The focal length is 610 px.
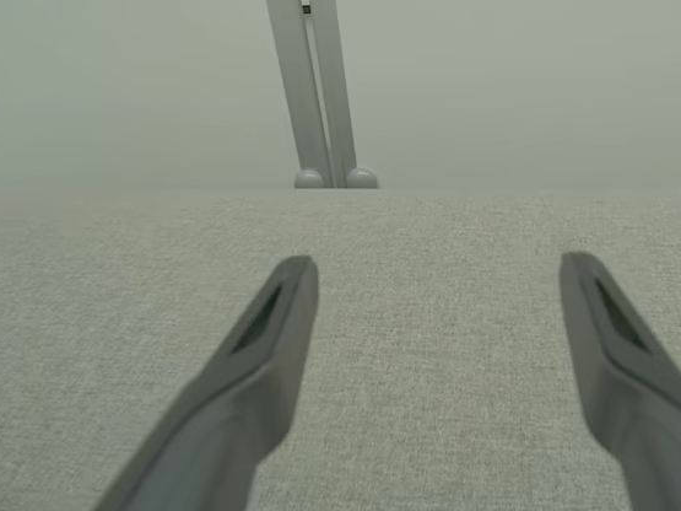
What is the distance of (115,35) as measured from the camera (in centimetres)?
75.3

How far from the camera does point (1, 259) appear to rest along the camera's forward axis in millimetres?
418

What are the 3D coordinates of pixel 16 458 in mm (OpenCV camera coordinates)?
(-132, 83, 269)

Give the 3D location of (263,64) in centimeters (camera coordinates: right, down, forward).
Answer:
(-9.1, -22.8, 73.0)

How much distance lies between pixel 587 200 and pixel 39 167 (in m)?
0.77

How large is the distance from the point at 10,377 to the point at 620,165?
645 millimetres

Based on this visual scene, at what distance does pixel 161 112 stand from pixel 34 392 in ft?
1.84

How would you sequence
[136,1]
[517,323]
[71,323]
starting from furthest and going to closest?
[136,1]
[71,323]
[517,323]

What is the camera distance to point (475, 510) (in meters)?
0.22

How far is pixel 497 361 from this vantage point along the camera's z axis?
272 mm

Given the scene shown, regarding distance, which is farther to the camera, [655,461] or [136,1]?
[136,1]

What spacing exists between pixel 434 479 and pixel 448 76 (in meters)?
0.55

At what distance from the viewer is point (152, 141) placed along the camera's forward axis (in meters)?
0.82

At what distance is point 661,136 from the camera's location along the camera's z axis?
66.4 centimetres

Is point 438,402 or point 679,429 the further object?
point 438,402

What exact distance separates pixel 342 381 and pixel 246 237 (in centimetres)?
15.4

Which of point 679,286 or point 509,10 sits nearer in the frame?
point 679,286

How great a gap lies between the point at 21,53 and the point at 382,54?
0.46m

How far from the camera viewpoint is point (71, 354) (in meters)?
0.32

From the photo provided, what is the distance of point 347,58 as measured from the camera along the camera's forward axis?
70.3 centimetres

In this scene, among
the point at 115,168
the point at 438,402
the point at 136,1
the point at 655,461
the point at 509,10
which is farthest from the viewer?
the point at 115,168

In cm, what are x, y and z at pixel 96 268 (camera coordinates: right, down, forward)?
(-14.7, 0.7, 39.1)

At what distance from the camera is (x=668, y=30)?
601 mm
